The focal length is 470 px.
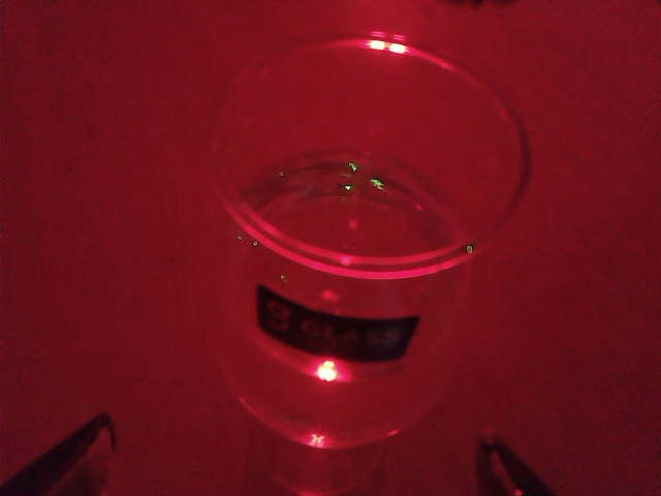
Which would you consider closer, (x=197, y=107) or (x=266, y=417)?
(x=266, y=417)

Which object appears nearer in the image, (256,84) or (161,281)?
(161,281)

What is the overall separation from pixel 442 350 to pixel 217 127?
256 mm

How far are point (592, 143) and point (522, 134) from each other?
0.059 m

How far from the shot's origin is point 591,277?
331 mm

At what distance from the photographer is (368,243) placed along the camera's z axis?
1.112ft

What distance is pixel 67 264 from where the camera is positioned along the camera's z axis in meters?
0.321

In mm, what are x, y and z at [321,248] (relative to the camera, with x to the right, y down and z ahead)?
(-12, -1, 332)

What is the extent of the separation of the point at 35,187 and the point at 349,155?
0.790 ft

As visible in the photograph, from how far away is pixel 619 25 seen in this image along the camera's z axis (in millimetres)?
497

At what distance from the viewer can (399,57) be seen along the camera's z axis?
45.4 centimetres

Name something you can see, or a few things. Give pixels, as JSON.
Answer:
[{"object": "glass", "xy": [362, 238]}]

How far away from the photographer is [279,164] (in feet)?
1.234

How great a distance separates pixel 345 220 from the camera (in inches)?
13.74

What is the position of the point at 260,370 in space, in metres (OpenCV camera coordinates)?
(-0.048, 0.074, 0.286)

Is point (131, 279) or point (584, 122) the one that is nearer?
point (131, 279)

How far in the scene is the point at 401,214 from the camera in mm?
354

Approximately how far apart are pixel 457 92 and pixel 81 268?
1.121ft
